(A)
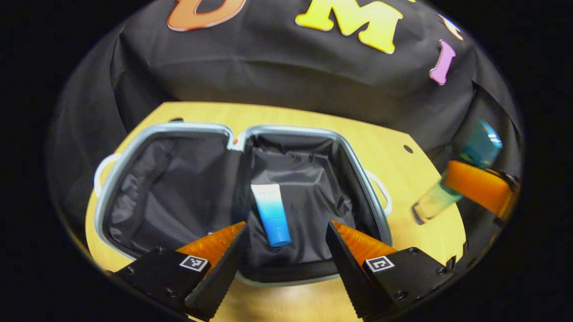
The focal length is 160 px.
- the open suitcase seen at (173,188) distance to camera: 20.2 cm
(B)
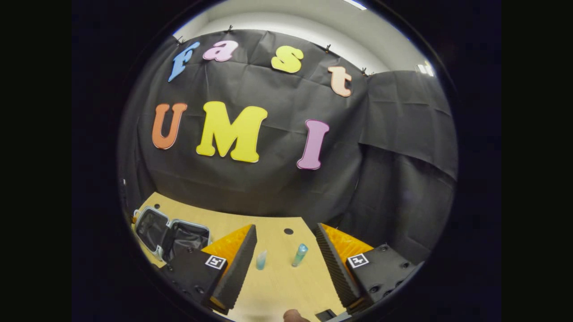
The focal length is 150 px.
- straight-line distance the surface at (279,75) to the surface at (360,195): 104.0 cm
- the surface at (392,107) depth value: 70.4 cm
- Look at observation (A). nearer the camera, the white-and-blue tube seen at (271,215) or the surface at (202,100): the white-and-blue tube seen at (271,215)
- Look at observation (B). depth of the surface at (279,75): 66.9 cm
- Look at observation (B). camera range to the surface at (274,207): 82.0 cm
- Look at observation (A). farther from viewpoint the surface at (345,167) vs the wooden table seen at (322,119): the wooden table seen at (322,119)
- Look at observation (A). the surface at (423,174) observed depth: 40.1 cm
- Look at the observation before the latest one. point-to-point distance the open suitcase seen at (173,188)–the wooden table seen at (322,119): 47.8 cm
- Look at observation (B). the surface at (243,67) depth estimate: 59.9 cm
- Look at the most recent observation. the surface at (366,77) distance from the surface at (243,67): 98.5 cm
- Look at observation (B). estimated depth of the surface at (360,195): 89.6 cm
